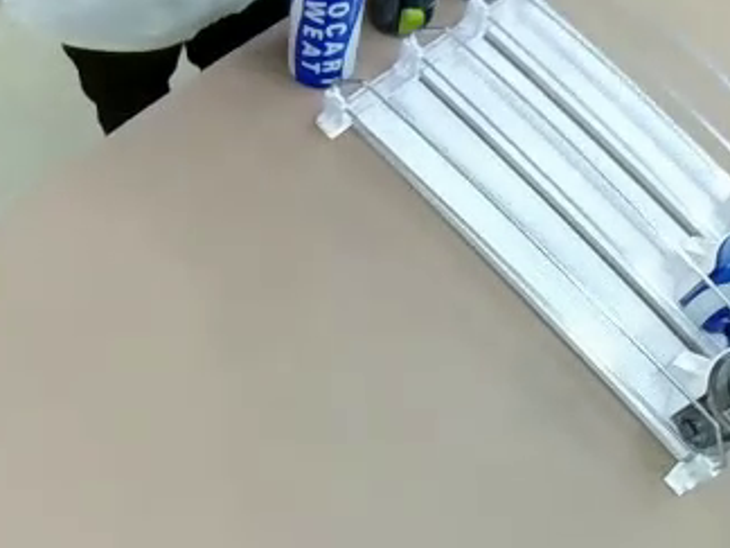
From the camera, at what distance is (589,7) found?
0.692 metres

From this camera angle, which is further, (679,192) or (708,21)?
(708,21)

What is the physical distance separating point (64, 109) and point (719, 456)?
148.6 cm

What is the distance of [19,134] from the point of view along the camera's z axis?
1.585 m

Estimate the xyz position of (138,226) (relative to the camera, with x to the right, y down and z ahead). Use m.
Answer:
(-0.160, -0.036, 0.564)

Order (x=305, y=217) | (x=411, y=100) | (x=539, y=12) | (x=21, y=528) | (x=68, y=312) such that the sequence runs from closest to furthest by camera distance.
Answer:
(x=21, y=528) < (x=68, y=312) < (x=305, y=217) < (x=411, y=100) < (x=539, y=12)

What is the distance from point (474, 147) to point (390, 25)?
125mm

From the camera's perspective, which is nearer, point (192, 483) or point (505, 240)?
point (192, 483)

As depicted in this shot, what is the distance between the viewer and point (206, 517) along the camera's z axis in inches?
19.38

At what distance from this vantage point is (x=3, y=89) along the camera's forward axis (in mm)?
1624

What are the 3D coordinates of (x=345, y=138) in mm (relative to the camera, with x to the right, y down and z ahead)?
(-15, -102, 608)

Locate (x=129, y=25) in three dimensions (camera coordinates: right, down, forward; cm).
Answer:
(-25.0, -26.6, 82.1)

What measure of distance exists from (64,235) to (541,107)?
1.232ft

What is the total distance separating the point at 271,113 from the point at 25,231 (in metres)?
0.200

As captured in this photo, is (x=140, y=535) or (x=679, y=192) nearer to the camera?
(x=140, y=535)

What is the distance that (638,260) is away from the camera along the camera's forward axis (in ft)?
1.928

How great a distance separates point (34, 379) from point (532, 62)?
453 mm

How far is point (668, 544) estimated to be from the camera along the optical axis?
20.23 inches

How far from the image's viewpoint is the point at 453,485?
51.6 cm

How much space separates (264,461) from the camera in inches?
20.08

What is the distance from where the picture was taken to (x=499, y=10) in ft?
2.191

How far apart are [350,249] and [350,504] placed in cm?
17.7

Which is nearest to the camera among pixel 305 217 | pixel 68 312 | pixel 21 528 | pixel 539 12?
pixel 21 528
